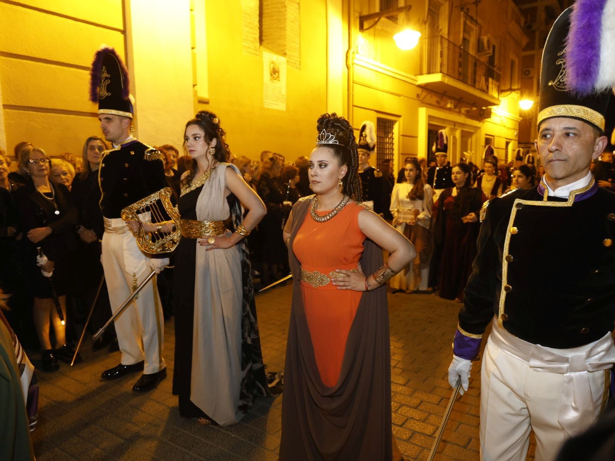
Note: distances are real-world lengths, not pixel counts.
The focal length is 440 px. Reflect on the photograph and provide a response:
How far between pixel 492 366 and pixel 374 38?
12367 mm

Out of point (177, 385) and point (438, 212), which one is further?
point (438, 212)

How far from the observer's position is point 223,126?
27.6ft

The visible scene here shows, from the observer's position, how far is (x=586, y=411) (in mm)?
1785

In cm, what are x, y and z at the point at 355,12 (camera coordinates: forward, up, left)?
(1185, 581, -129)

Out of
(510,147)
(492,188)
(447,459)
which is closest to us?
(447,459)

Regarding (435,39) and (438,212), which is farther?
(435,39)

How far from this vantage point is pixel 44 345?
4.28 meters

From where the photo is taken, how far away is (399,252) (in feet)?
8.08

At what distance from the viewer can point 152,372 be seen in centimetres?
386

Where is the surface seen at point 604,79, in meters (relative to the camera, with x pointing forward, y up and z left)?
(1.74, 0.58, -1.15)

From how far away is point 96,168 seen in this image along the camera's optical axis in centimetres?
502

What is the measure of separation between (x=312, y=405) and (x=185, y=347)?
49.1 inches

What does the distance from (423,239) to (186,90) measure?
14.9 feet

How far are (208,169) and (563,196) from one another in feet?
7.72

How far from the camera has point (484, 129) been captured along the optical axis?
21812mm

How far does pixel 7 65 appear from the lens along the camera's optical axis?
5.30m

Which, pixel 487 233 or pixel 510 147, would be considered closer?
pixel 487 233

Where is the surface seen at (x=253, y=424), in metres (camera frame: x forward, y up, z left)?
(3.30, -1.44, 0.41)

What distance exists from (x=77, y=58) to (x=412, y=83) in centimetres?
1140

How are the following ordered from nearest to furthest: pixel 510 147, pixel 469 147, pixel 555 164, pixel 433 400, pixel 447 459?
pixel 555 164
pixel 447 459
pixel 433 400
pixel 469 147
pixel 510 147

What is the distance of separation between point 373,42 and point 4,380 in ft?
42.7

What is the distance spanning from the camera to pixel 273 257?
760 cm
